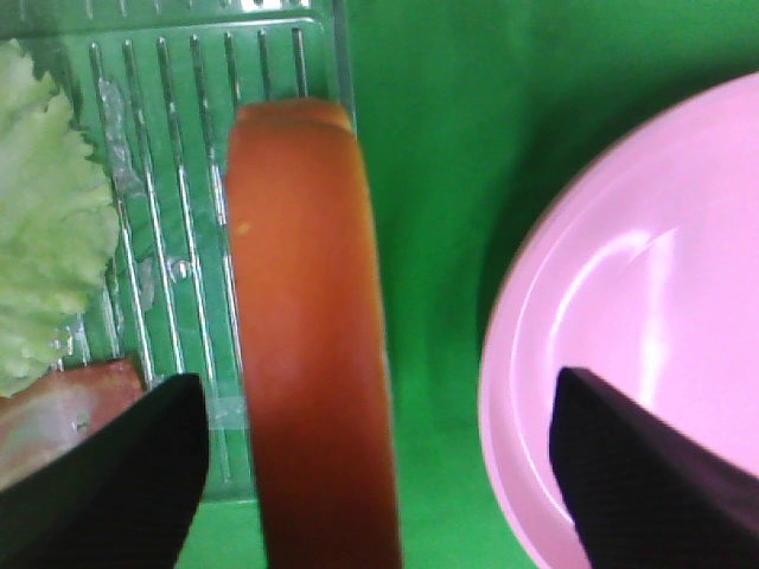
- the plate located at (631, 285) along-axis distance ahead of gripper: 8.8cm.
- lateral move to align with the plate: 9.1cm to the right.
